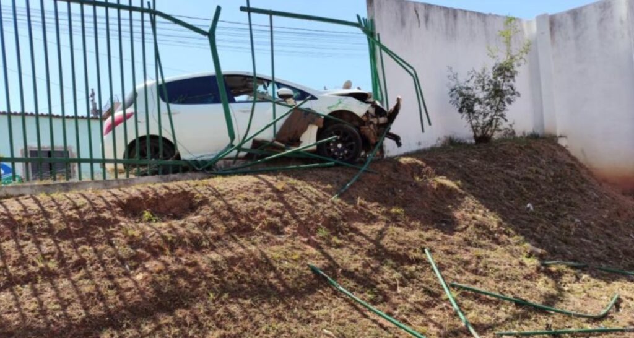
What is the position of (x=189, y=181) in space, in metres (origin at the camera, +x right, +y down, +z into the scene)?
(-1.31, 0.12, 5.30)

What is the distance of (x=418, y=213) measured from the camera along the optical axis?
5.69 m

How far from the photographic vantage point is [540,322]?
4305mm

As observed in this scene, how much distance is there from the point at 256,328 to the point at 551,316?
2.57 m

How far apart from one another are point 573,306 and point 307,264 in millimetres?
2426

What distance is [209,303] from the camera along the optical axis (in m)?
3.75

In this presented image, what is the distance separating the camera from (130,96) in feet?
21.3

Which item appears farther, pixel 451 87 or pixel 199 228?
pixel 451 87

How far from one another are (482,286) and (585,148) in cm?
677

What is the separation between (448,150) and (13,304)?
6385mm

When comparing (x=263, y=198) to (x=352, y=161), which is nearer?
(x=263, y=198)

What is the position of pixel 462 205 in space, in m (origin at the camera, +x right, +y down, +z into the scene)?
(1.76, 0.44, 6.20)

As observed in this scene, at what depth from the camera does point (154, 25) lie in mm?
5559

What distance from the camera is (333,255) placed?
4605mm

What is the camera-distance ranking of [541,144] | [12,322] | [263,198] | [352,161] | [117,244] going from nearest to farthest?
[12,322]
[117,244]
[263,198]
[352,161]
[541,144]

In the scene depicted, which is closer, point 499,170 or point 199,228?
point 199,228

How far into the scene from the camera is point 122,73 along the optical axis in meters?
5.30

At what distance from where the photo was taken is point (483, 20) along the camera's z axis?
32.9 feet

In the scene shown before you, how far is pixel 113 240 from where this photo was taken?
406 centimetres

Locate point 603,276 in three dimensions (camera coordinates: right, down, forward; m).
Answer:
(2.99, 1.12, 5.36)

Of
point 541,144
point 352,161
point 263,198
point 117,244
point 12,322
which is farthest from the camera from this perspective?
point 541,144

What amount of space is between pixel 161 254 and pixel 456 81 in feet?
22.6

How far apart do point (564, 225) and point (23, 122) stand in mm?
6105
